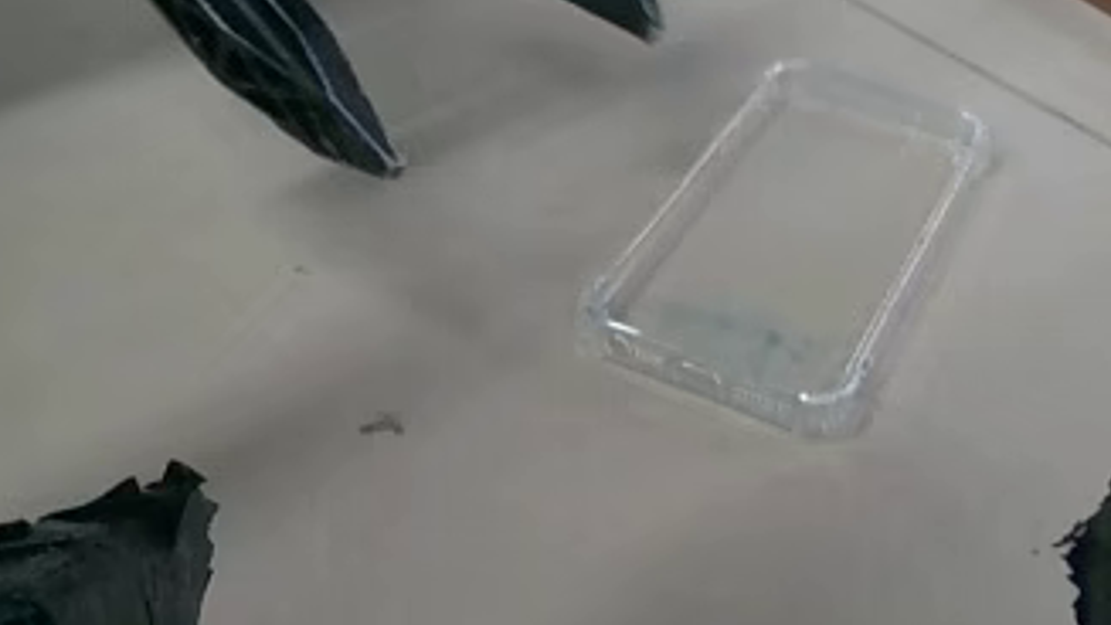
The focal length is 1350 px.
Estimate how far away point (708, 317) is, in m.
0.28
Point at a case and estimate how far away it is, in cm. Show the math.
Location: (789, 246)
Endpoints: (679, 183), (918, 297)
Size in the image = sqrt((918 - 679)^2 + (297 - 183)^2) = 265 px
Physical size ≈ 6.1 cm
Distance from the camera = focal length * physical size / size in the image = 1350 * 6.1 / 265 = 31.1 cm
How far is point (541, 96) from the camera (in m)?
0.34
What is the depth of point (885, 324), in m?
0.28
